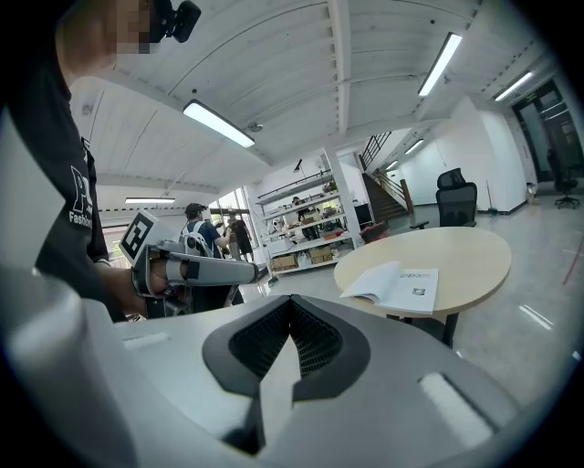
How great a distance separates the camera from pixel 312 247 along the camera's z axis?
277.9 centimetres

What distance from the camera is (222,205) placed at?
623.8cm

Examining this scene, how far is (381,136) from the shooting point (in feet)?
14.264

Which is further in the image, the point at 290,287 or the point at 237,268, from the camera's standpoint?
the point at 290,287

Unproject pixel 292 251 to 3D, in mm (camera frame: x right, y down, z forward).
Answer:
(-10, 460, 2846)

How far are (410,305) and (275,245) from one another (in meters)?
2.754

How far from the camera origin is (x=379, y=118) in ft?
7.604

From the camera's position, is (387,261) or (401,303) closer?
(401,303)

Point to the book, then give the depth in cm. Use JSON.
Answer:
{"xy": [398, 285], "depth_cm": 42.3}

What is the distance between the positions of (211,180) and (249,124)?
2.087m

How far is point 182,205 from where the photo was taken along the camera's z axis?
161.26 inches

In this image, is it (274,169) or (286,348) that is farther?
(274,169)

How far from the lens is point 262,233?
10.770 ft

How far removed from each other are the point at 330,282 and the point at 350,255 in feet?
4.513

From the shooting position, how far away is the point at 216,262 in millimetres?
138

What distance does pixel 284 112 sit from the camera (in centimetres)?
185.8

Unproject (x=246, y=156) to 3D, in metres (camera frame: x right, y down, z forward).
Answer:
(-1.033, -1.634, 2.809)

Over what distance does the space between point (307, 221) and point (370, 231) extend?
3.947 feet
